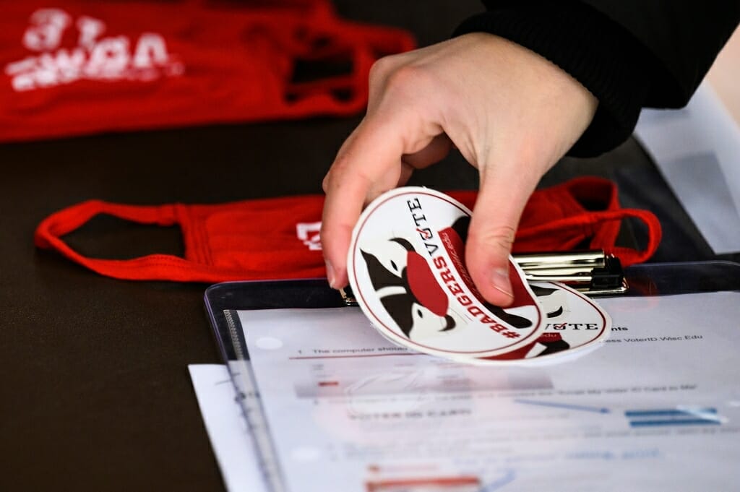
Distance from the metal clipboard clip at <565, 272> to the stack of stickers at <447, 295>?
About 63 millimeters

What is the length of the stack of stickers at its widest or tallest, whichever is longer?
About 99 millimeters

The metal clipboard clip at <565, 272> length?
About 117 millimeters

